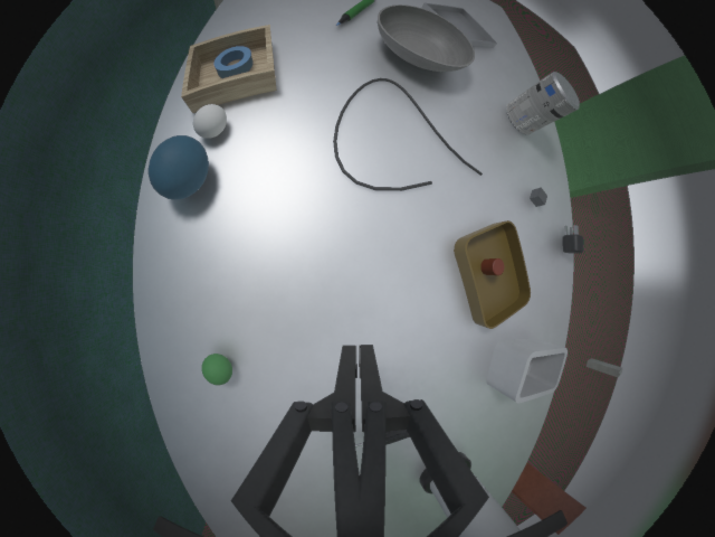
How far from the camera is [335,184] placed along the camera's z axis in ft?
0.816

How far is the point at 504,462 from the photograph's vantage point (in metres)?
0.320

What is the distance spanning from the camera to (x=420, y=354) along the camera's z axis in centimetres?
27.1

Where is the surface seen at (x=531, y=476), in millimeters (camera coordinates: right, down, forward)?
(1557, 1858, 1198)

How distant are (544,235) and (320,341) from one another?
37.6 cm

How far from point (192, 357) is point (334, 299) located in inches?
7.10

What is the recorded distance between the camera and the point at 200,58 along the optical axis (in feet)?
0.640

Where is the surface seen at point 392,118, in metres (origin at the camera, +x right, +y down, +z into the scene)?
(0.044, -0.186, 0.260)

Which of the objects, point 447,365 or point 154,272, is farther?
point 447,365

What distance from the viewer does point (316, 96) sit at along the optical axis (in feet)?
0.793

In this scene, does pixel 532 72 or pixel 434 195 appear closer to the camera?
pixel 434 195

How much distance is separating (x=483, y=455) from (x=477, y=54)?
29.19 inches

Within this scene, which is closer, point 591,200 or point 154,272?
point 154,272

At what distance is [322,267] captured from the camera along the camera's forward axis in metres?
0.248

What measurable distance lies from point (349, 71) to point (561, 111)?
311 millimetres

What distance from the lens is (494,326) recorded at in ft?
0.869

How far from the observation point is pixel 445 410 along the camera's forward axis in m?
0.282
